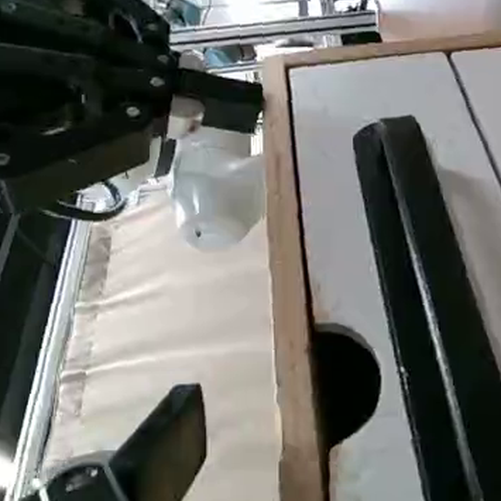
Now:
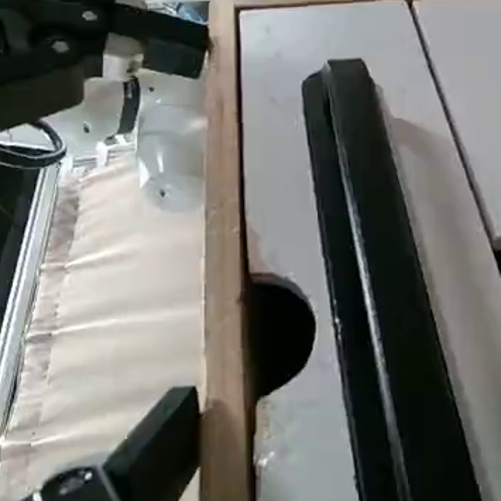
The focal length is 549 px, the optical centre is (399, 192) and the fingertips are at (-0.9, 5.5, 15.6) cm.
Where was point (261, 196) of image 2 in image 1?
[320, 248]
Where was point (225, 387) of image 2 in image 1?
[298, 434]
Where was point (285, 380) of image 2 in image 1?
[355, 428]
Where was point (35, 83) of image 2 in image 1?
[112, 146]
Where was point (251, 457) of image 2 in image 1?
out of view
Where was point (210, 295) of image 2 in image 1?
[279, 345]
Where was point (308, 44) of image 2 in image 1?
[355, 99]
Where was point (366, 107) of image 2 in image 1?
[421, 163]
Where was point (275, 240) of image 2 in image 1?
[338, 291]
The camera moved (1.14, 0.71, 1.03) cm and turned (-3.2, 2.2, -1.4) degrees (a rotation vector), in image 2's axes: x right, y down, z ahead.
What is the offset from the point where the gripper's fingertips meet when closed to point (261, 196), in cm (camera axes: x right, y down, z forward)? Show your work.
Same point in image 1: (320, 248)
Lens distortion: small
Corrected for the turn = (320, 248) rotated by (3.2, -2.2, 1.4) degrees = (298, 215)
Shift in x = 298 - 261 = 37 px
Pixels from centre = 298 - 399 = -101 px
Depth = (focal length * move right - pixels from centre * move ahead) / shift = (549 * 1.14 - (-101) * 1.03) / 37 = (625.86 - (-104.03)) / 37 = 729.89 / 37 = 19.7 cm
Right of the camera = (x - centre x) * depth / focal length = (261 - 399) * 19.7 / 549 = -5.0 cm
Down from the camera = (y - centre y) * depth / focal length = (196 - 192) * 19.7 / 549 = 0.1 cm
From the fingertips = (right, down, depth) - fingertips = (-5.0, 0.1, 19.7) - (-0.9, 5.5, 15.6) = (-4.1, -5.4, 4.1) cm
Would closing now pinch that exact spot? no
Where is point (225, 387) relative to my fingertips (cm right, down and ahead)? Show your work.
Same point in image 1: (298, 434)
Lens distortion: small
Corrected for the turn = (298, 434) rotated by (3.2, -2.2, 1.4) degrees = (273, 397)
Shift in x = 273 - 225 = 48 px
Pixels from centre = 273 - 399 = -126 px
Depth = (focal length * move right - pixels from centre * move ahead) / shift = (549 * 1.14 - (-126) * 1.03) / 48 = (625.86 - (-129.78)) / 48 = 755.64 / 48 = 15.7 cm
Right of the camera = (x - centre x) * depth / focal length = (225 - 399) * 15.7 / 549 = -5.0 cm
Down from the camera = (y - centre y) * depth / focal length = (387 - 192) * 15.7 / 549 = 5.6 cm
From the fingertips = (right, down, depth) - fingertips = (-5.0, 5.6, 15.7) - (-0.9, 5.5, 15.6) = (-4.1, 0.1, 0.1) cm
Would closing now pinch that exact spot? maybe
